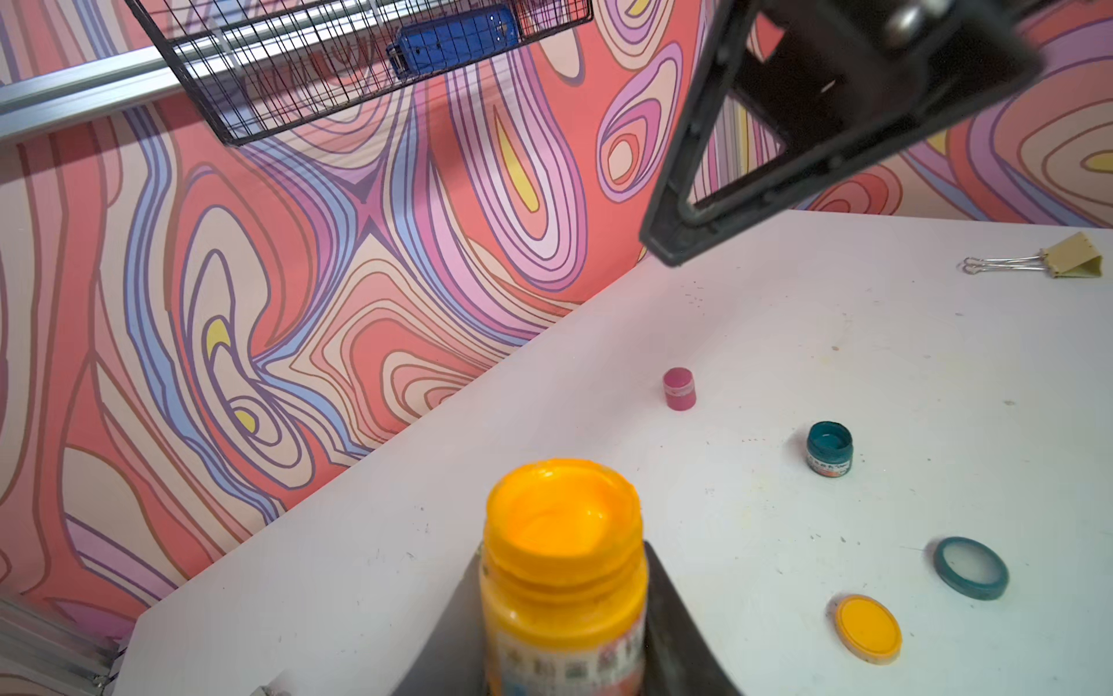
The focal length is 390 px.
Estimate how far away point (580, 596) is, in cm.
6.5
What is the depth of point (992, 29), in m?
0.088
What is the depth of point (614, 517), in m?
0.070
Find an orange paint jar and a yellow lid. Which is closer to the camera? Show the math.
Orange paint jar: at (562, 569), depth ≈ 6.4 cm
Yellow lid: at (867, 627), depth ≈ 24.9 cm
Depths: 6.4 < 24.9
Answer: orange paint jar
